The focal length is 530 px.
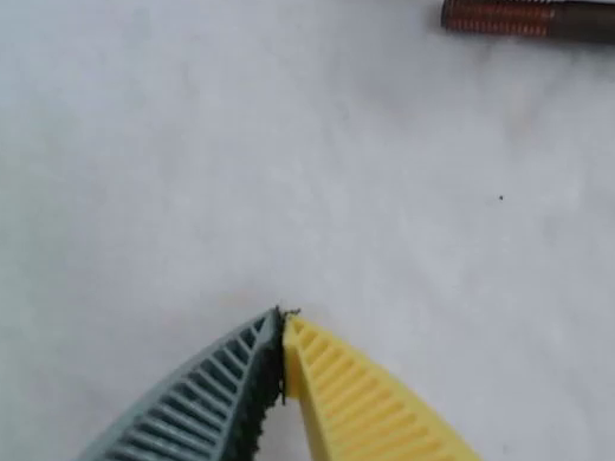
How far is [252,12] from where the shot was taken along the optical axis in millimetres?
154

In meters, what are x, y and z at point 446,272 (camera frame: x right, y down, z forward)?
(0.034, 0.010, 0.131)

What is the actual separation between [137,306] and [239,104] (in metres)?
0.062

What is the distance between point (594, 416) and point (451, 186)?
6.2 centimetres

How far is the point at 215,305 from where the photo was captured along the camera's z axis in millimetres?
142

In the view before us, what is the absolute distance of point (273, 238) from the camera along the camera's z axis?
0.142 meters

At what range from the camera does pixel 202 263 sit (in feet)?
0.474

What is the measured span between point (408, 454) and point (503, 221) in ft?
0.219

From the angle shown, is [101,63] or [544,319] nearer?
[544,319]

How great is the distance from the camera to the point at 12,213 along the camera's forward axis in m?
0.160

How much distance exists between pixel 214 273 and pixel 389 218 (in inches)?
1.92

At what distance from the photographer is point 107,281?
0.491ft

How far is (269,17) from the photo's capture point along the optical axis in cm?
15.2

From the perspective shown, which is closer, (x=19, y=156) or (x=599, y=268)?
(x=599, y=268)

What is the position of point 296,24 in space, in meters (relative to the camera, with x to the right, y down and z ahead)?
(-0.003, -0.058, 0.150)

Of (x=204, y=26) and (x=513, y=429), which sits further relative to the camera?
(x=204, y=26)

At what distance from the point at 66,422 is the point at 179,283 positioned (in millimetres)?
48

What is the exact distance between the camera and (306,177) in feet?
0.467

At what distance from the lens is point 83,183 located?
0.513 ft

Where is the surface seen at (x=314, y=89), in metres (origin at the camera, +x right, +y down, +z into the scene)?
(0.002, -0.039, 0.146)

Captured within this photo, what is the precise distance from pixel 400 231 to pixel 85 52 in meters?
0.109
